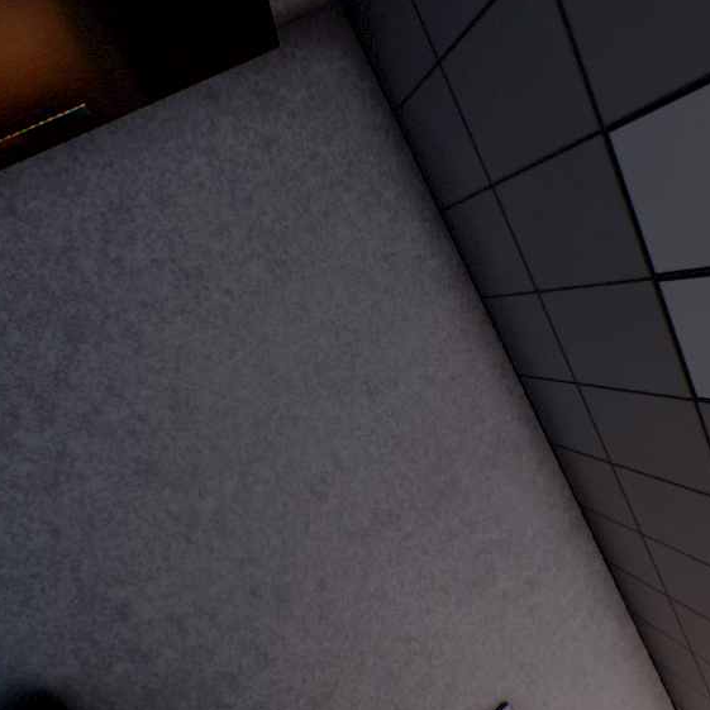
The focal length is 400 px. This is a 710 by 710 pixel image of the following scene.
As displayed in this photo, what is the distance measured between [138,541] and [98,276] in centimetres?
111

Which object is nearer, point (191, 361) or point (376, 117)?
point (191, 361)

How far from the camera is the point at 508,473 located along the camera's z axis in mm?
2359

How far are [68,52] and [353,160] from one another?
111 centimetres

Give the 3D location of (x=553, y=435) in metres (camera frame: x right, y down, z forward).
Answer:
(1.16, 0.48, 2.36)

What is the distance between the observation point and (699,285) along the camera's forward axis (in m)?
1.26

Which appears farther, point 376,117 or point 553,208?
point 376,117

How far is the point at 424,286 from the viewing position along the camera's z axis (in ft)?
6.87

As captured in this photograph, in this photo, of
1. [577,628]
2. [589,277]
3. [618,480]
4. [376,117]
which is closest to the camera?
[589,277]

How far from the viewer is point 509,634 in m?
2.44

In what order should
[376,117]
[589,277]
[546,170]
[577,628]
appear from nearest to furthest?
[546,170], [589,277], [376,117], [577,628]

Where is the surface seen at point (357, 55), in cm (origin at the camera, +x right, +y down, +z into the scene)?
(1, -136, 191)

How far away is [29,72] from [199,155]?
2.09 feet

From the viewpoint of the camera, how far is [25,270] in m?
1.51

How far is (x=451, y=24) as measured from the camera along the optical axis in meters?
1.48

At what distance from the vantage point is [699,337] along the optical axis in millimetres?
1349

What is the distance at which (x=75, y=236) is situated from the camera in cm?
156

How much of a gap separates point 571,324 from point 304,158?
4.55 ft

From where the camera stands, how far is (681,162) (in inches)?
44.6

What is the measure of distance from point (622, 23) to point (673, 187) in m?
0.45

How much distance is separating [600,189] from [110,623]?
251 cm

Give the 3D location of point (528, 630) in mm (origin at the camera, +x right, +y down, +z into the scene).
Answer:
(1093, 1741, 2491)

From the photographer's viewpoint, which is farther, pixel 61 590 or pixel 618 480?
pixel 618 480
